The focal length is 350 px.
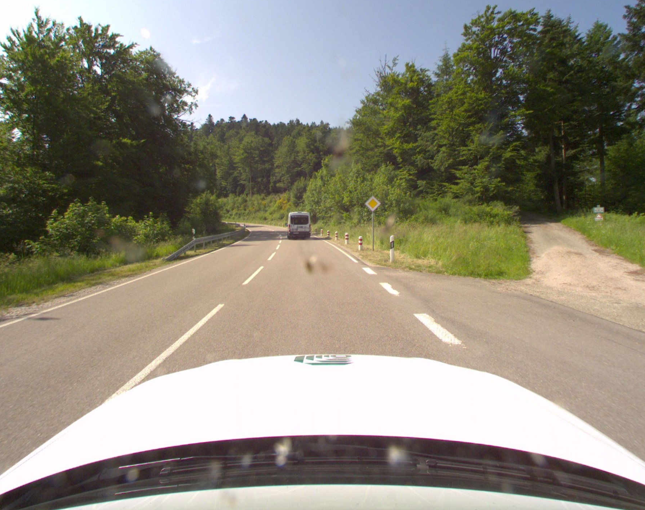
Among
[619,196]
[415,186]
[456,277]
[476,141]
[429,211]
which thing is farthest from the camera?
[619,196]

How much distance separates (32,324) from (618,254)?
20.0 meters

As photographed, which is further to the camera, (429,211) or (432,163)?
(432,163)

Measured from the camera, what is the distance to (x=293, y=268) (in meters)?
11.9

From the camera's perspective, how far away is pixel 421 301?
6.81 metres

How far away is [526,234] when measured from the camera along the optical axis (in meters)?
22.2

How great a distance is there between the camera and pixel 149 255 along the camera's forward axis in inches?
682

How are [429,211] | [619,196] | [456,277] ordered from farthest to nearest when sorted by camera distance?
[619,196] → [429,211] → [456,277]

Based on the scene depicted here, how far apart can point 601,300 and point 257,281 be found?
7.95 metres

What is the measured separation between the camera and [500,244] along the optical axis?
1656 centimetres

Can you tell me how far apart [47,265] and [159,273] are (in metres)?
3.25

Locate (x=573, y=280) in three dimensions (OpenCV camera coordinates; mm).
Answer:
(7099, 683, 10171)

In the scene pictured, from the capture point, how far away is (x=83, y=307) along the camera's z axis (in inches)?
283

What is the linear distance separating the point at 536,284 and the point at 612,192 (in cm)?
4848

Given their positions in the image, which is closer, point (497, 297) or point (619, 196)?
point (497, 297)

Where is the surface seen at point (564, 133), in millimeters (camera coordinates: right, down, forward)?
(27677, -13764, 39531)

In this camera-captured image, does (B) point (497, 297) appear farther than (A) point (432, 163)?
No

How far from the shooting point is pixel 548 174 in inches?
1679

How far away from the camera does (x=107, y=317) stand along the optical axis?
6240 mm

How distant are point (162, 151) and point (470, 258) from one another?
41345mm

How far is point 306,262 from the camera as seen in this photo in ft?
44.8

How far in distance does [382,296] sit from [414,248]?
7967 mm

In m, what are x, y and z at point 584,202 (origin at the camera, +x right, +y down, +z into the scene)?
(33.27, -6.70, 44.72)
